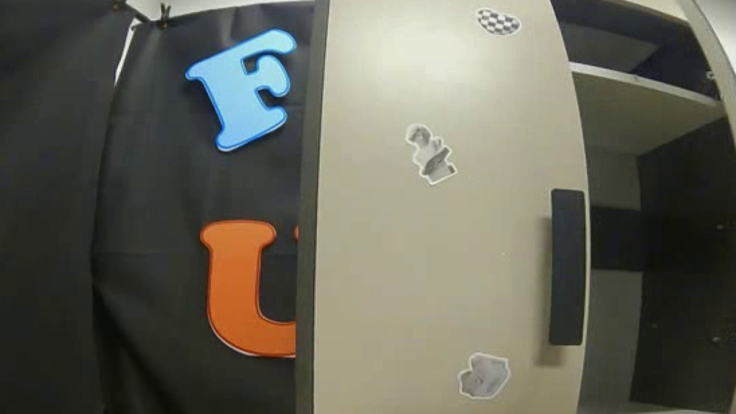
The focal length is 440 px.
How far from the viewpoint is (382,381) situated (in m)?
0.348

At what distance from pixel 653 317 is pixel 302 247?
55.1 cm

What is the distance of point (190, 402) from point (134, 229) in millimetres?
446

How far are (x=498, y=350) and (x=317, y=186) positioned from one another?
0.234 metres

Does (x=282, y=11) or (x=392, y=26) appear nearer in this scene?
(x=392, y=26)

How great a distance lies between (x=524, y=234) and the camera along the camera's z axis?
374mm

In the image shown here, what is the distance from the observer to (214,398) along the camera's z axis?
0.762 m

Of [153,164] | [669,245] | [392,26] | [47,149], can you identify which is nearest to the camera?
[392,26]

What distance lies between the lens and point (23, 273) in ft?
1.983

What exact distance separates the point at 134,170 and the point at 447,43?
2.501 ft

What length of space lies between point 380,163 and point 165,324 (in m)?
0.669

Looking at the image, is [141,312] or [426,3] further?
[141,312]

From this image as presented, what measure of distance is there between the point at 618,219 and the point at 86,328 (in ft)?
3.398

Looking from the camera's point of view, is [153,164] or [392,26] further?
[153,164]

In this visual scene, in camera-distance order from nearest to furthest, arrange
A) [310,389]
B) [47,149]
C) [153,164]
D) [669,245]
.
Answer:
1. [310,389]
2. [669,245]
3. [47,149]
4. [153,164]

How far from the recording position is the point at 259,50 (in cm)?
98.4

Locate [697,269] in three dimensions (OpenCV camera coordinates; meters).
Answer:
(0.454, 0.060, 0.463)

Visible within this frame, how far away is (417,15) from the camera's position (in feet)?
1.440

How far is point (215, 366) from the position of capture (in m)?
0.779

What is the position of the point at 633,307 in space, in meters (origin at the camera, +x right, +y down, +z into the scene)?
(0.435, 0.156, 0.589)

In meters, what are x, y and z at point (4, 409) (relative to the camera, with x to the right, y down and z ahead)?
(-0.647, 0.341, 0.470)

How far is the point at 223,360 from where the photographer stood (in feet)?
2.567

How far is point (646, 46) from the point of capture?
0.506 m
